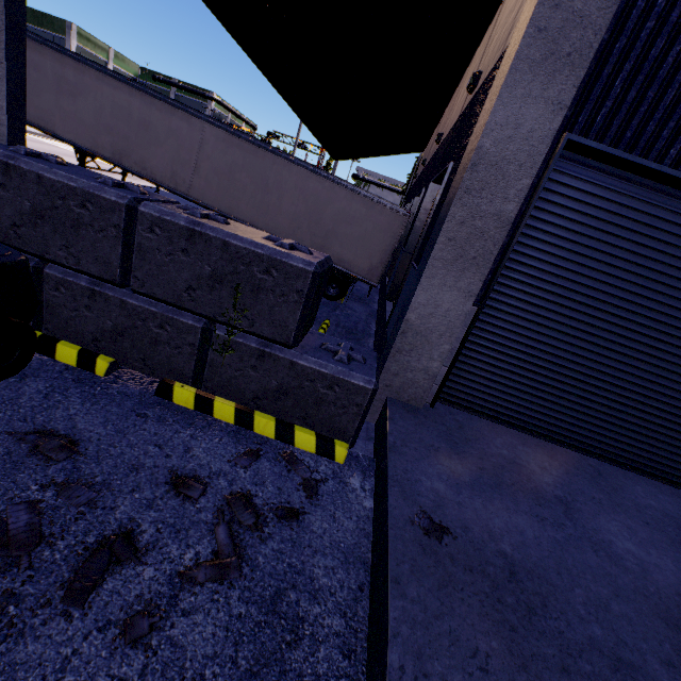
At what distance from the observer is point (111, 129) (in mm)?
11898

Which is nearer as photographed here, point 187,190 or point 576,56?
point 576,56

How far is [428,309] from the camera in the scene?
4184 mm

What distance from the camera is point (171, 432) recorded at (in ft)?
10.9

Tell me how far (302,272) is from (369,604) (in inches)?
111

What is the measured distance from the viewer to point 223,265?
3496 mm

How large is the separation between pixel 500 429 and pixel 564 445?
3.32 ft

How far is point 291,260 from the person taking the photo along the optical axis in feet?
11.2

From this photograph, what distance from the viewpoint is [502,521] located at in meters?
3.10

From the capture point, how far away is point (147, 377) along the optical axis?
3959 millimetres

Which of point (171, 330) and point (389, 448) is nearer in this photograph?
point (389, 448)

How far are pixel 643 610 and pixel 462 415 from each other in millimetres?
2483

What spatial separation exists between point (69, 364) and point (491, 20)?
11908mm

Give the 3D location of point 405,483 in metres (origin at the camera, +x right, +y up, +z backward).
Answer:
(0.61, -1.32, -3.15)

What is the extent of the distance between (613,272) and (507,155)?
79.2 inches

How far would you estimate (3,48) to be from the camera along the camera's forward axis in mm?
4027

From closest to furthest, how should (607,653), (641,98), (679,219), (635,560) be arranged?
(607,653), (635,560), (641,98), (679,219)

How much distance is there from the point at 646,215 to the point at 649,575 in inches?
147

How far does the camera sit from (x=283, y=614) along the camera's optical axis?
2.21 metres

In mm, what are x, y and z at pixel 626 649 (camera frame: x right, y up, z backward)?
(1962, -2122, -2338)

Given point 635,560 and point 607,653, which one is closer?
point 607,653

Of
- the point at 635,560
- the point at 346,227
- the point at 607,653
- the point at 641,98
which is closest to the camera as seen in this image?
the point at 607,653

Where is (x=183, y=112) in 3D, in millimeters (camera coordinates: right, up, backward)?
(-5272, 7667, -11438)
